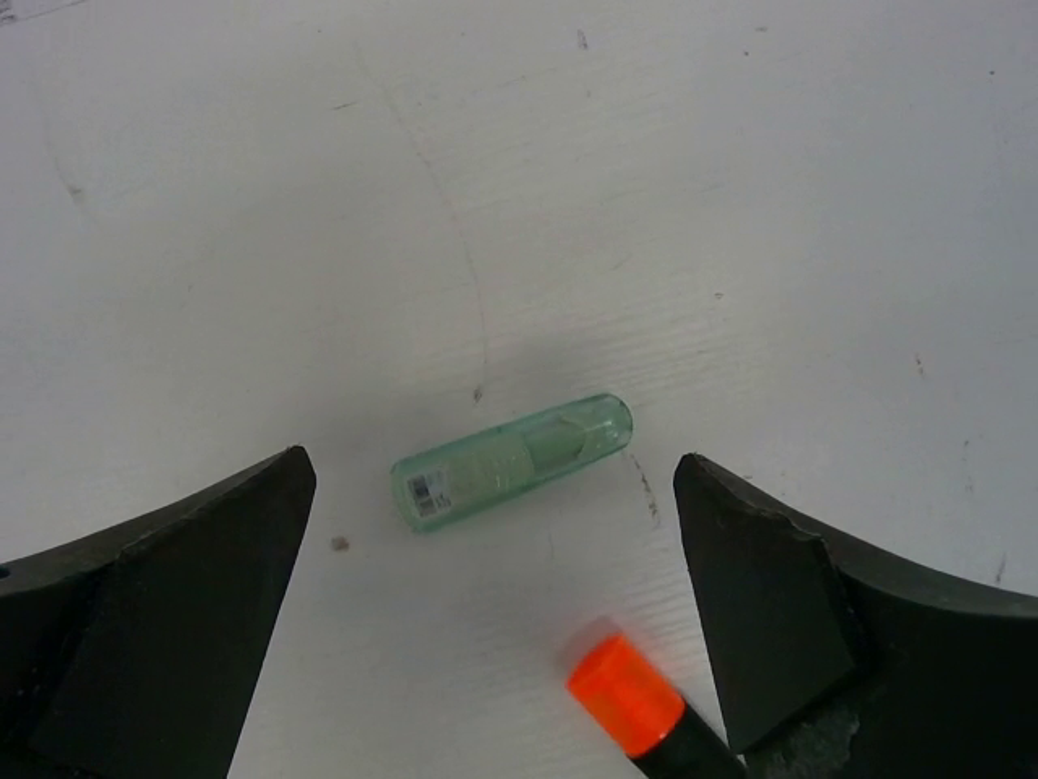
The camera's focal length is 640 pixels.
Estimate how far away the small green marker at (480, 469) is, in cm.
22.0
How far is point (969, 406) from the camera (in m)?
0.224
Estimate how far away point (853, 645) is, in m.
0.073
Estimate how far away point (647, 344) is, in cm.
22.7
